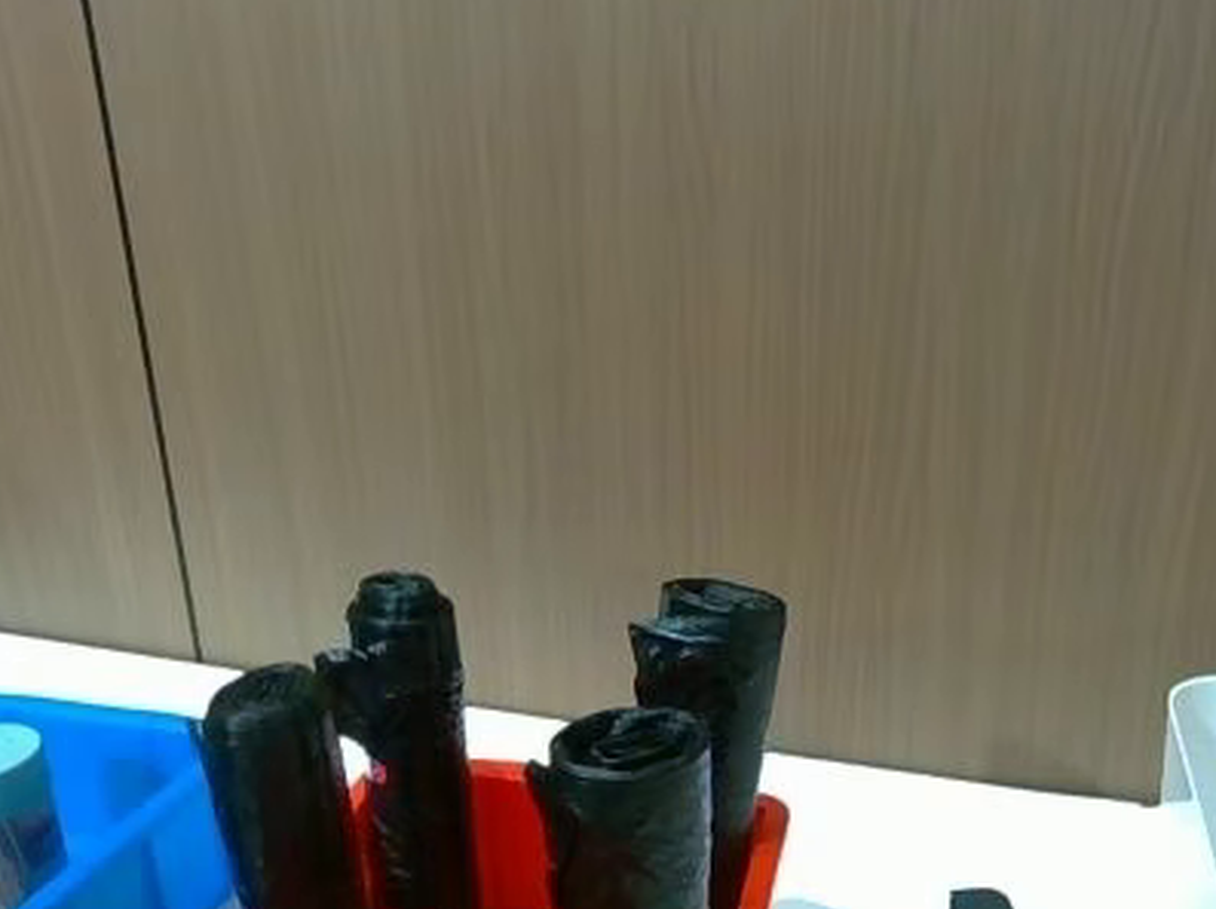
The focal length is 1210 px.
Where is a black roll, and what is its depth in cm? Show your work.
Location: (274, 769)
Opposite edges: (235, 875), (356, 857)
Size in pixels = √((356 − 235)² + (875 − 857)²) = 122 px
Actual size ≈ 3.7 cm
Depth = focal length × actual size / size in pixels = 1210 × 3.7 / 122 = 36.7 cm
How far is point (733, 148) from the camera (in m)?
0.559
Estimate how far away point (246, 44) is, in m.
0.615
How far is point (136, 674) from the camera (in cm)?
75.9
